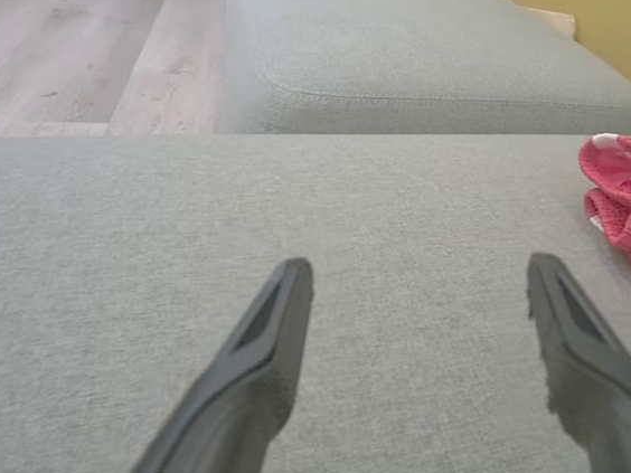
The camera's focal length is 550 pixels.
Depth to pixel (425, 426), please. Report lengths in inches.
roughly 8.1in

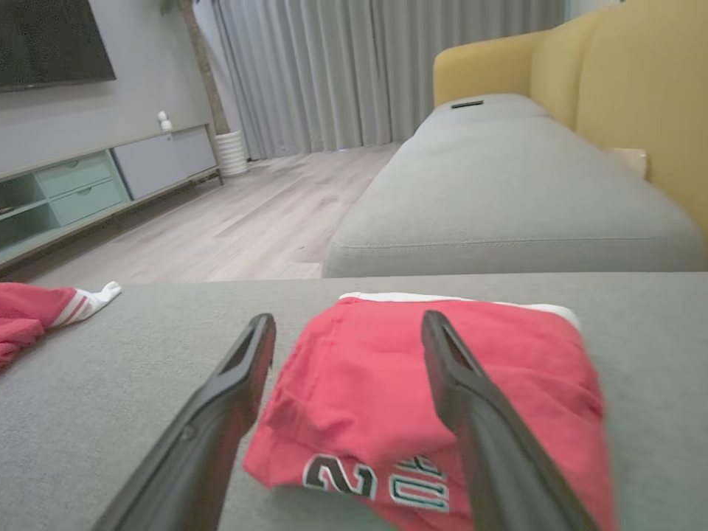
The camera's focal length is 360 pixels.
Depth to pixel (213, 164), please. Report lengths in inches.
roughly 119.8in

